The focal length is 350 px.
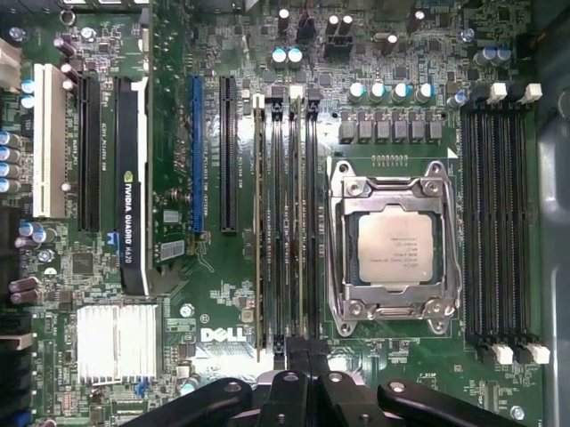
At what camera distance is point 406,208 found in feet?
0.67

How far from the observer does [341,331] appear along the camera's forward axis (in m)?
0.21

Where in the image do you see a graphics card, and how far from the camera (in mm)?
[132,178], 139 mm

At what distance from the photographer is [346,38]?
0.20 meters

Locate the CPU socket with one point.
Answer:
(396, 245)

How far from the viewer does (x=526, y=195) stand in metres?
0.21

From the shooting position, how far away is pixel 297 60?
0.20m

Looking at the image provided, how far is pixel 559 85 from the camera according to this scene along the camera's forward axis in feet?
0.65

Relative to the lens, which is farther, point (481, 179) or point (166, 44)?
point (481, 179)

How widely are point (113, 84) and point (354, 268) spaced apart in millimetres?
176

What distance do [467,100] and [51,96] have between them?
239 millimetres

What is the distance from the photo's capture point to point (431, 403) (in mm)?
98

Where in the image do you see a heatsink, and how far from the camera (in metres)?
(116, 343), 0.195 metres

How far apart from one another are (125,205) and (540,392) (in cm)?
25.1

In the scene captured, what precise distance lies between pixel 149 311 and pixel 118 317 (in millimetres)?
17

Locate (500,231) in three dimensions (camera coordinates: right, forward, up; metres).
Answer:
(0.129, 0.209, -0.008)

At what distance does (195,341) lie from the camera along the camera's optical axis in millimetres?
206

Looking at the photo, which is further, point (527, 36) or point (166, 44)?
point (527, 36)

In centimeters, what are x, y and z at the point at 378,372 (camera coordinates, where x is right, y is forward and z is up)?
(5.6, 20.7, -9.1)
